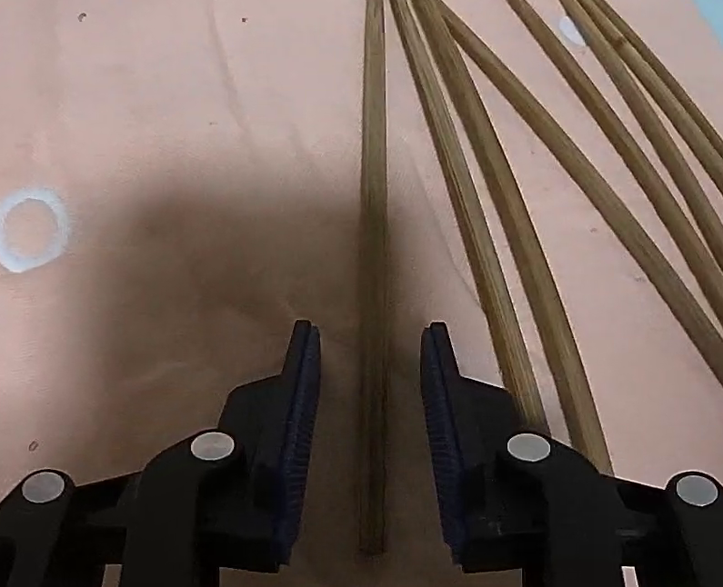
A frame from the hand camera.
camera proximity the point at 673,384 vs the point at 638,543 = the point at 638,543
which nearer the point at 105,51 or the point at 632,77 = the point at 105,51
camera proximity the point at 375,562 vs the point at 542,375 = the point at 375,562
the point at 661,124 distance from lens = 18.6cm
